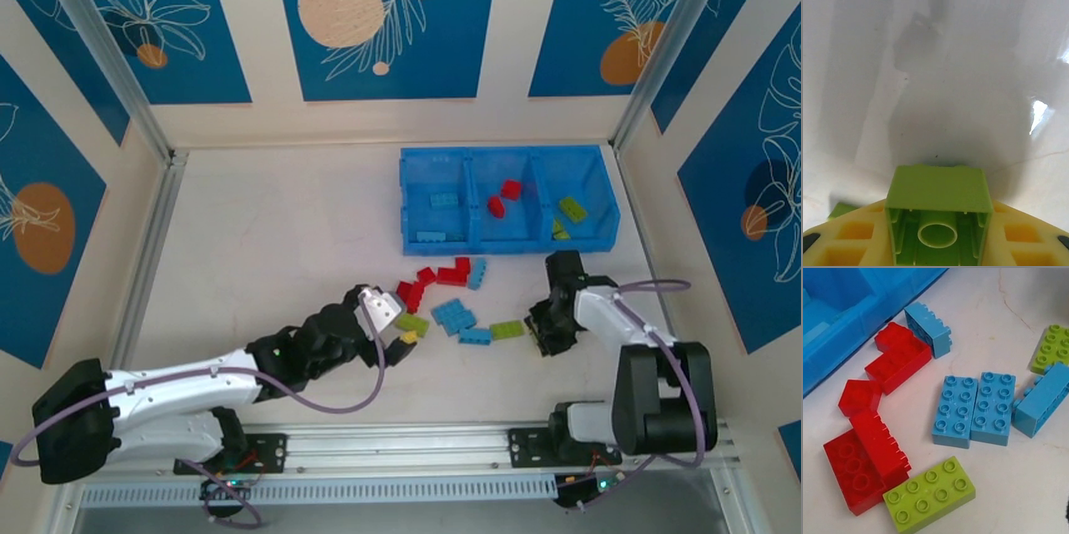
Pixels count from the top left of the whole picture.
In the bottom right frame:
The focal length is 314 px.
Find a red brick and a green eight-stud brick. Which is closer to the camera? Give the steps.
Red brick: at (867, 458), depth ≈ 25.6 cm
Green eight-stud brick: at (929, 494), depth ≈ 23.2 cm
Comparison: 23.2 < 25.6
Closer: green eight-stud brick
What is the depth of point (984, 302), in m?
0.388
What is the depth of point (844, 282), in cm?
35.5
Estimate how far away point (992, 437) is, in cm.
26.1
